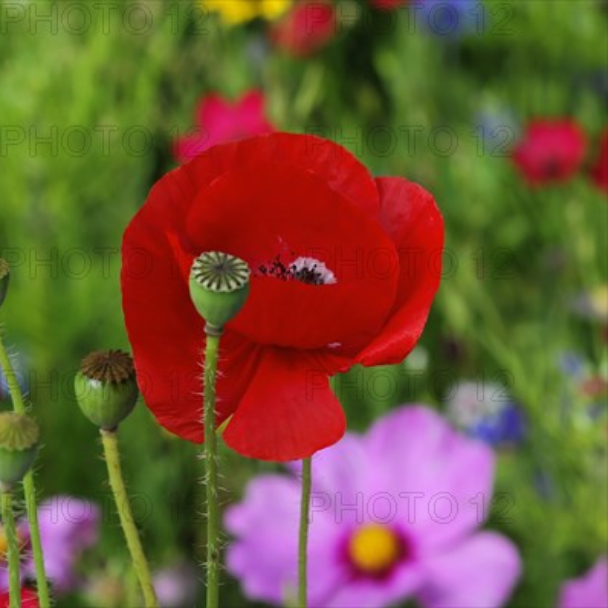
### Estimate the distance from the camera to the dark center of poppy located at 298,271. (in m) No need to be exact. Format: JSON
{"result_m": 0.38}

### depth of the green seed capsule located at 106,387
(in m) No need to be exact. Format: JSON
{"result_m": 0.35}

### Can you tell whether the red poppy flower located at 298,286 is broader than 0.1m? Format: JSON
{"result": false}

